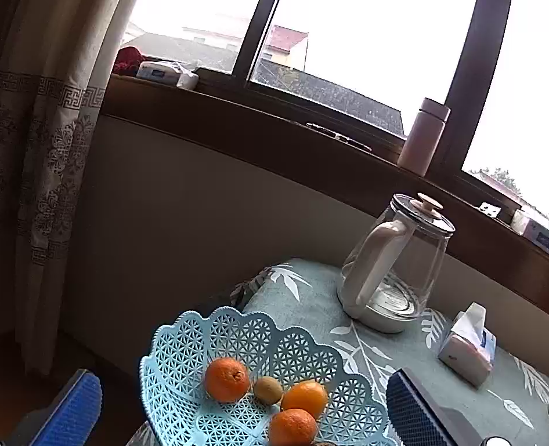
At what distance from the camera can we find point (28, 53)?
0.67 m

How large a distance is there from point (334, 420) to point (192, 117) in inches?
27.14

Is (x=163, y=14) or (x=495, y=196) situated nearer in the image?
(x=495, y=196)

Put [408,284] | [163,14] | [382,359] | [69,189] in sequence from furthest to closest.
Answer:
[163,14] → [69,189] → [408,284] → [382,359]

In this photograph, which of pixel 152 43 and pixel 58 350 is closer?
pixel 152 43

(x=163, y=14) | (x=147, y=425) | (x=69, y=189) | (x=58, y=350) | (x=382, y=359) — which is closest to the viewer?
(x=147, y=425)

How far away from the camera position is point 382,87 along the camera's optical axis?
0.82 meters

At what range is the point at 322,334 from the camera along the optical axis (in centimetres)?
44.3

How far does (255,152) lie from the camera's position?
2.498 ft

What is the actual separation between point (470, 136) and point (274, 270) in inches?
23.45

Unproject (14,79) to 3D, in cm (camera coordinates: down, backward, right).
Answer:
(-39.6, -67.7, -63.6)

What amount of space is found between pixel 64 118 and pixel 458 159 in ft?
3.05

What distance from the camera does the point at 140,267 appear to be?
89.1 centimetres

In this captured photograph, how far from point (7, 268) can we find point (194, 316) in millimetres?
917

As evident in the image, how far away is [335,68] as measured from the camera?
0.84 m

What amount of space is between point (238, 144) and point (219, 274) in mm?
306

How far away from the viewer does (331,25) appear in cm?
81.6

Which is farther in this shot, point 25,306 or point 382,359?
point 25,306

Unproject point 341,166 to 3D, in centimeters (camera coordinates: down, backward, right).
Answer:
(-11.8, -72.3, 13.8)

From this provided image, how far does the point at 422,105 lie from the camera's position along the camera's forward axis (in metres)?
0.68

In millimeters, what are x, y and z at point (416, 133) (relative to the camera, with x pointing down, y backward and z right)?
(-193, -687, 296)

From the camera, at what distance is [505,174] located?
0.78m

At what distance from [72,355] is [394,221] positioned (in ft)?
3.64
